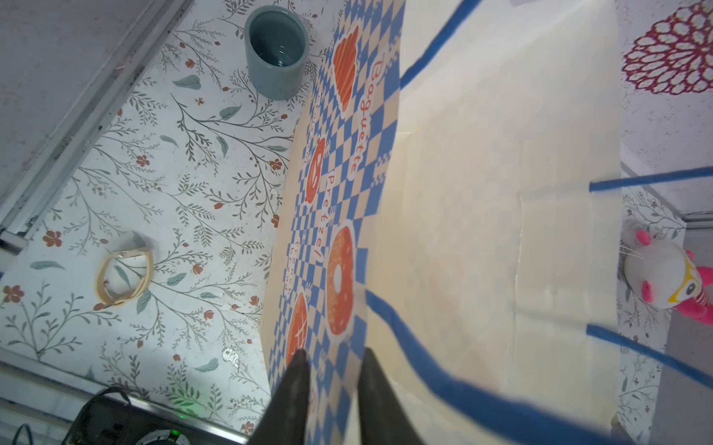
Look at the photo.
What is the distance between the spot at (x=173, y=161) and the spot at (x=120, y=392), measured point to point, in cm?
That's roughly 26.7 cm.
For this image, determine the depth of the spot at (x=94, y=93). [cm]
The depth is 33.6 cm.
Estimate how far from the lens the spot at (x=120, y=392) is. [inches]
Looks like 11.4 in.
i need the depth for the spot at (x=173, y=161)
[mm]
Approximately 326 mm.
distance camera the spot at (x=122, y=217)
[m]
The camera is 0.306 m from the spot at (x=122, y=217).
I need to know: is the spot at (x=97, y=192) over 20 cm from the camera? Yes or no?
Yes.
